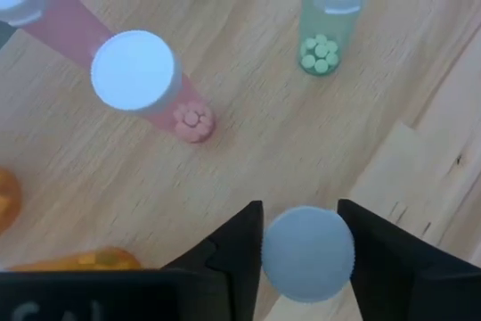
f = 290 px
<question>Test item: indicate whether the pink bottle at 60,21 is located left or right of the gripper.</question>
<answer>Left.</answer>
<question>For the white cap at 134,68, what's the left/right correction for the gripper? (Unit: cm)</question>
<answer>Left: 5.2 centimeters.</answer>
<question>Along the tool's up/down axis, how far is the white cap at 134,68 from the gripper's pointing line? (Unit: cm)</question>
<answer>Up: 5.3 centimeters.</answer>
<question>Need the vertical delta between the gripper's pointing axis and the pink bottle at 60,21 in tool coordinates. (Unit: cm)</question>
<answer>Up: 6.8 centimeters.</answer>
<question>If we only count the gripper's forward direction, how far is the pink bottle at 60,21 from the fingertips? (Unit: cm)</question>
<answer>2.0 centimeters.</answer>
